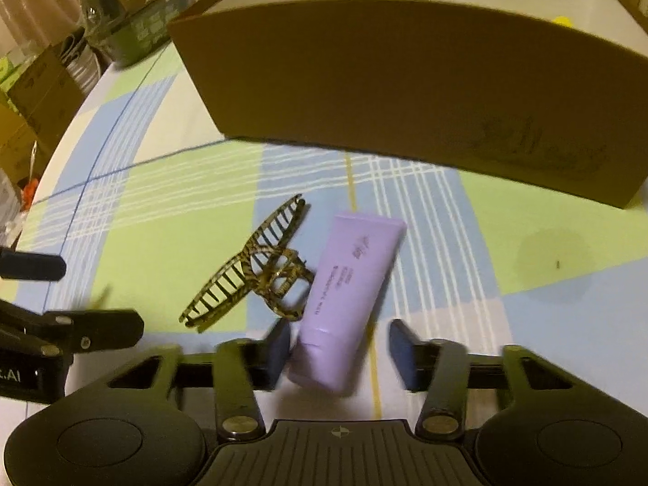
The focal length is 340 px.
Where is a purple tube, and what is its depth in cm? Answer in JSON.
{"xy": [357, 259], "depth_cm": 19.2}
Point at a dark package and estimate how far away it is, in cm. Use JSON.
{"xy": [129, 8], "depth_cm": 37.1}
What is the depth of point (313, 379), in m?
0.157
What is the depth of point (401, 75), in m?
0.188
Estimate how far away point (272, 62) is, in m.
0.207
